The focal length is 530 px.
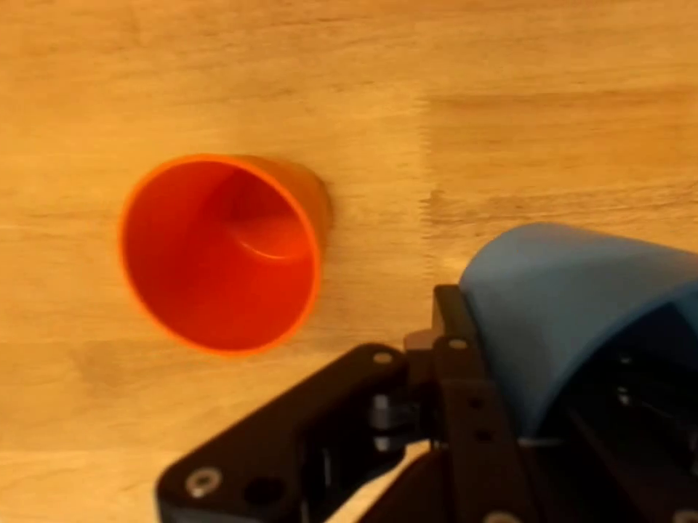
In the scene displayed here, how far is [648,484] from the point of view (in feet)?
0.240

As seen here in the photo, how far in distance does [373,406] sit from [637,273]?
0.204 feet

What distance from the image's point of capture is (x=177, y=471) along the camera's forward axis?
8.7cm

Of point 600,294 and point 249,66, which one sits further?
point 249,66

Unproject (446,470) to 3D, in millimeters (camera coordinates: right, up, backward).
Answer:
(15, -33, -83)

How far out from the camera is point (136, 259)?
0.223m

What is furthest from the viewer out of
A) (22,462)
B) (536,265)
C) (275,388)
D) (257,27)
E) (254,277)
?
(22,462)

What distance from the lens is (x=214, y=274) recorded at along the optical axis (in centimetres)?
27.1

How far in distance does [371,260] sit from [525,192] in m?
0.086

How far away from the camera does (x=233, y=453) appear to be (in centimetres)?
9.1

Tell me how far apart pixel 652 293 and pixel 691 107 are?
0.619ft

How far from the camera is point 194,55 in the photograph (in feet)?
0.864

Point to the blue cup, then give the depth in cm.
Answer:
[554,284], 12.3 cm

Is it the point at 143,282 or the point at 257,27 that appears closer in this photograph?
the point at 143,282

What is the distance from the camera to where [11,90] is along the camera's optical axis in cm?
28.3

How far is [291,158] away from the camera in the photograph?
0.894ft

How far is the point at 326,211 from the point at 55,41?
159mm

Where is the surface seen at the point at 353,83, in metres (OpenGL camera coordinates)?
(0.002, 0.085, -0.257)
